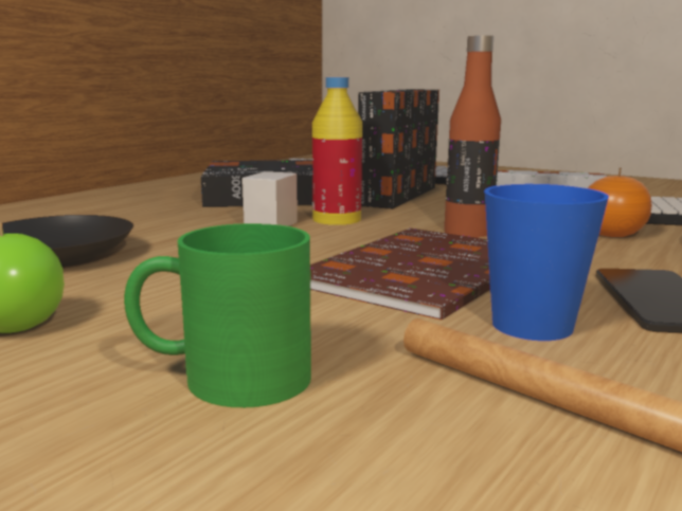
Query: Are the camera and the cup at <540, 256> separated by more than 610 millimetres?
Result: no
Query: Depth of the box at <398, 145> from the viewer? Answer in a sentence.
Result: The distance between the lens and the box at <398, 145> is 959 millimetres.
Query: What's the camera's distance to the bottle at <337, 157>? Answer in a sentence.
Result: The camera is separated from the bottle at <337, 157> by 845 millimetres.
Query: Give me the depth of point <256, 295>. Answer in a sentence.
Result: Relative to the camera, point <256, 295> sits at a depth of 369 millimetres.
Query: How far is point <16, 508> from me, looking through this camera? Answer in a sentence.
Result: Point <16, 508> appears at a camera distance of 291 millimetres.
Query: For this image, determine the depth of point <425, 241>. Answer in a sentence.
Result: From where the picture was taken, point <425, 241> is about 736 millimetres away.
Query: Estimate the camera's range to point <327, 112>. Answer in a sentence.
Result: The range from the camera to point <327, 112> is 840 millimetres.
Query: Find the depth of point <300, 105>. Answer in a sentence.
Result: The distance from the camera to point <300, 105> is 1583 millimetres.
